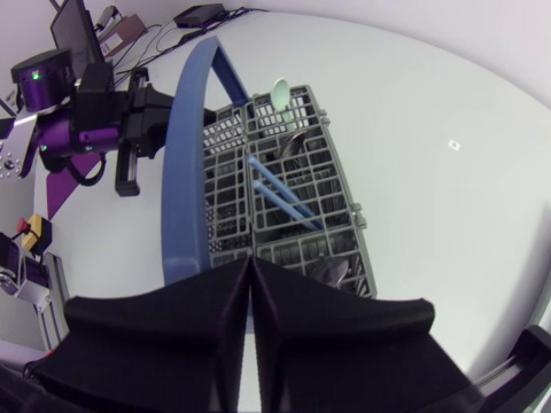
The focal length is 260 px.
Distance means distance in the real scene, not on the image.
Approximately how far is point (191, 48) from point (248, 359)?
0.84m

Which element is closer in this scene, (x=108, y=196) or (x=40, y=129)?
(x=40, y=129)

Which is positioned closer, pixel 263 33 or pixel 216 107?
pixel 216 107

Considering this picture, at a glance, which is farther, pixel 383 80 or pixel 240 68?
pixel 240 68

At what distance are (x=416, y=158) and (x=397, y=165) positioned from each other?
0.100 feet

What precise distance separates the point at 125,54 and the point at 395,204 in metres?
1.30

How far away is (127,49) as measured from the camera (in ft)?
3.20

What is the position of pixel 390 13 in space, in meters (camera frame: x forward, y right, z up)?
(0.434, 0.279, 0.435)

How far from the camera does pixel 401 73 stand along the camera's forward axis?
1.279ft

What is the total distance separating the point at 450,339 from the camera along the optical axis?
200mm

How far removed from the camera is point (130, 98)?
0.23m

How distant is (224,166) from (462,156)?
0.31 metres

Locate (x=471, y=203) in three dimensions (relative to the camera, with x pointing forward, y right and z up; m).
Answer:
(0.259, 0.245, 0.000)

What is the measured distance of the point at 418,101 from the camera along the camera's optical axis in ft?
1.15

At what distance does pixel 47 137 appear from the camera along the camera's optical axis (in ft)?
0.62

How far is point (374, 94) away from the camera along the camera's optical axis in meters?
0.38

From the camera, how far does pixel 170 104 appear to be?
0.24 meters
